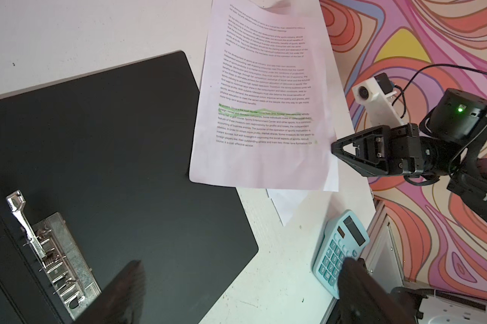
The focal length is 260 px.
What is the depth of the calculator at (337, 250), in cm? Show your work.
Physical size ≈ 14.7 cm
Edge pixels: (321, 283), (356, 216)
Size in pixels = √((356 - 321)² + (283 - 216)²) = 76 px
Distance = focal length × physical size / size in pixels = 260 × 14.7 / 76 = 50.3 cm
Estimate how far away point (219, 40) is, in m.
0.391
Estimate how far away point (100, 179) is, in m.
0.265
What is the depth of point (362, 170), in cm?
38.2
